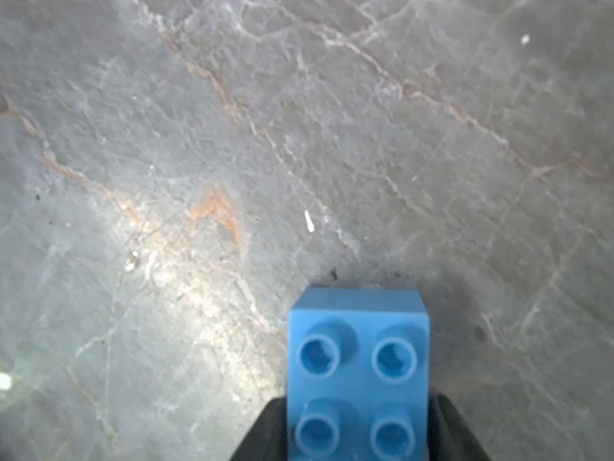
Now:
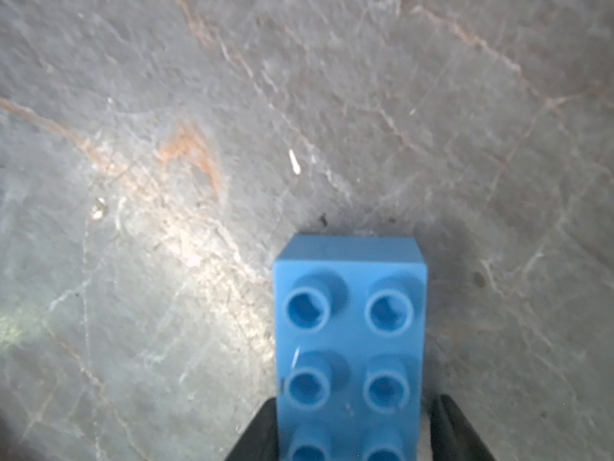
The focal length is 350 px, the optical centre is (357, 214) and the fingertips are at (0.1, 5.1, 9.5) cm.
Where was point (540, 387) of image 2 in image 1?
[547, 446]
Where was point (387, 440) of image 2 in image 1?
out of view
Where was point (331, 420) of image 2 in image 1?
out of view
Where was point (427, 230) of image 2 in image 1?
[430, 285]
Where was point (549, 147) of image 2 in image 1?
[538, 210]
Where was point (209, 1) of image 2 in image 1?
[242, 87]
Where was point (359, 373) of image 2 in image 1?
[366, 421]
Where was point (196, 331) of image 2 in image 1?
[210, 380]
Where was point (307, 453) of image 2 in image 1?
out of view
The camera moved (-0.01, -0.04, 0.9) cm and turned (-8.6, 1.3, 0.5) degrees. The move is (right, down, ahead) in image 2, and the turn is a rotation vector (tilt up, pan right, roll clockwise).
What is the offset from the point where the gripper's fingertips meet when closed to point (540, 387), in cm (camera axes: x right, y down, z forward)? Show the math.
Match in image 1: (547, 446)
Lens distortion: small
Without the rotation = (547, 446) rotated by (8.6, -1.3, -0.5) degrees = (524, 373)
Shift in x = 524 - 540 = -16 px
Pixels from centre = 524 - 357 = 167 px
Depth = (focal length * move right - pixels from centre * move ahead) / shift = (350 * (-0.01) - 167 * 0.9) / (-16) = (-3.5 - 150.3) / (-16) = -153.8 / (-16) = 9.6 cm
Right of the camera ~ 5.0 cm
Down from the camera ~ 4.4 cm
Offset = (right, down, depth) - fingertips = (5.0, 4.4, 9.6) - (0.1, 5.1, 9.5) = (4.9, -0.7, 0.1) cm
Between the fingers? maybe
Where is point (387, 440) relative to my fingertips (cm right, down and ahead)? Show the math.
Match in image 1: out of view, so can't triangulate
Depth ~ 7.6 cm
Right of the camera ~ 0.7 cm
Down from the camera ~ 4.5 cm
Offset = (right, down, depth) - fingertips = (0.7, 4.5, 7.6) - (0.1, 5.1, 9.5) = (0.6, -0.6, -1.9) cm
Between the fingers? maybe
